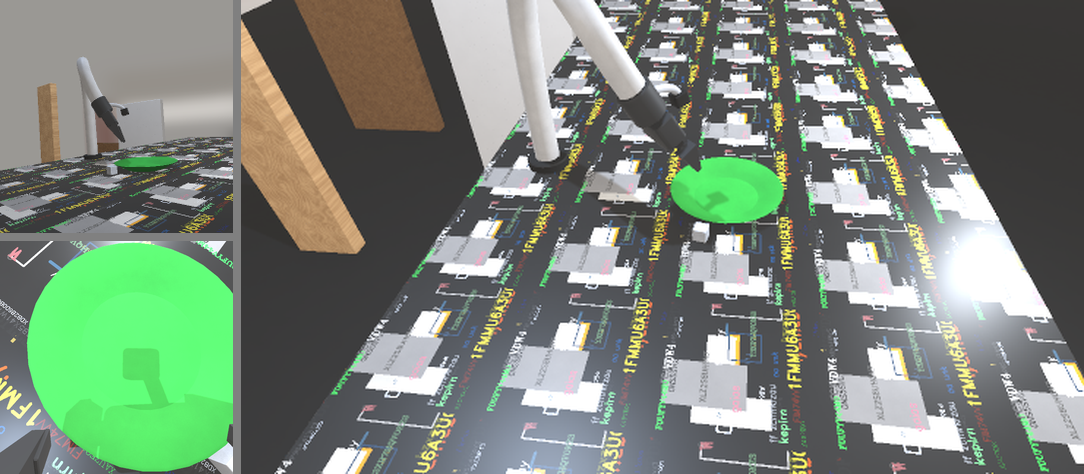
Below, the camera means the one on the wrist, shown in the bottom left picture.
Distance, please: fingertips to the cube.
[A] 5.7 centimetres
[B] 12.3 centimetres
[B] 12.3 centimetres
